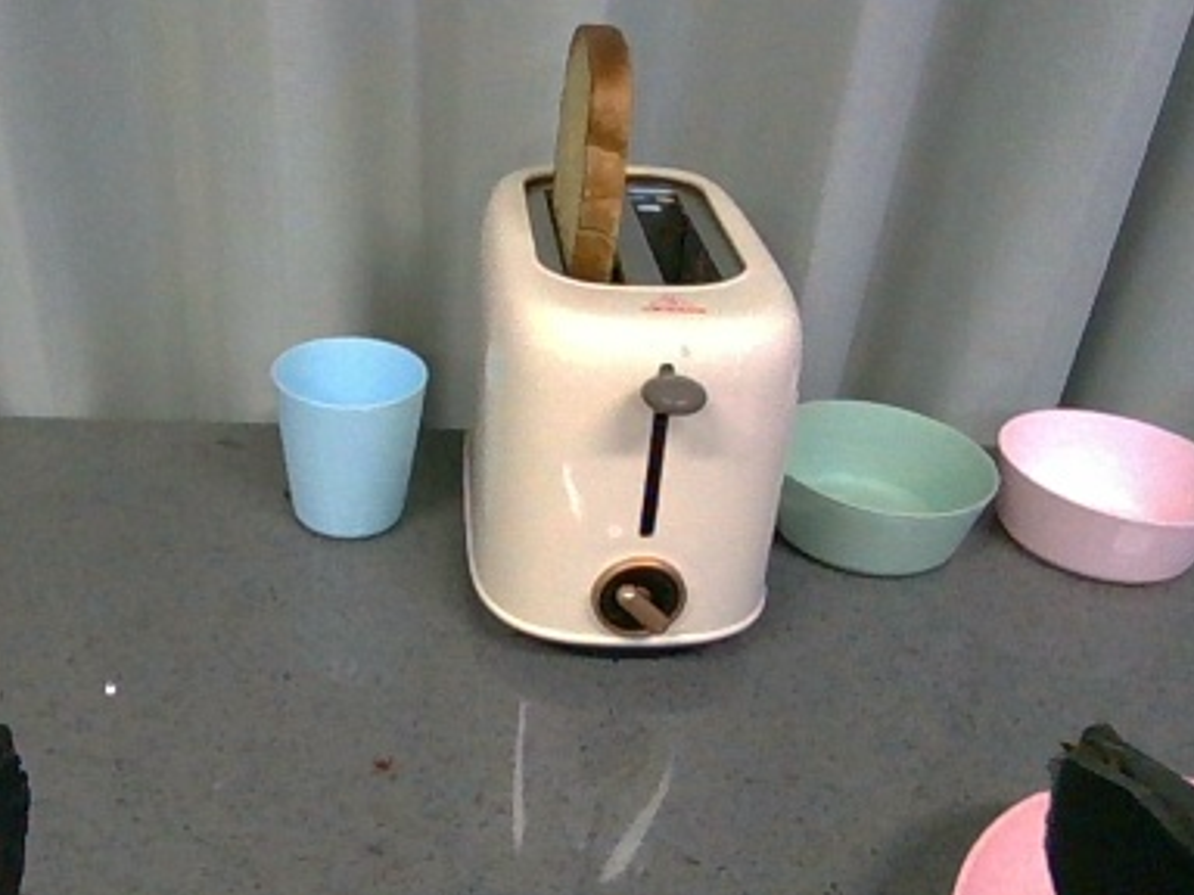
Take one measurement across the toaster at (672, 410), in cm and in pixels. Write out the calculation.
Physical span ~ 12.8 cm
Edge pixels: (479, 396), (792, 420)
Span in pixels = sqrt((792 - 479)**2 + (420 - 396)**2) = 314 px
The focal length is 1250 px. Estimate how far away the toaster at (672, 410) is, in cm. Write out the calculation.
Depth = focal length * physical span / span in pixels = 1250 * 12.8 / 314 = 51.0 cm
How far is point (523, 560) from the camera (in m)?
0.53
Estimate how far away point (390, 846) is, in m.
0.46
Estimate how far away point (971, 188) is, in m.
0.69
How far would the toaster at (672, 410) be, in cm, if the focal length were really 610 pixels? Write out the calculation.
Depth = focal length * physical span / span in pixels = 610 * 12.8 / 314 = 24.9 cm
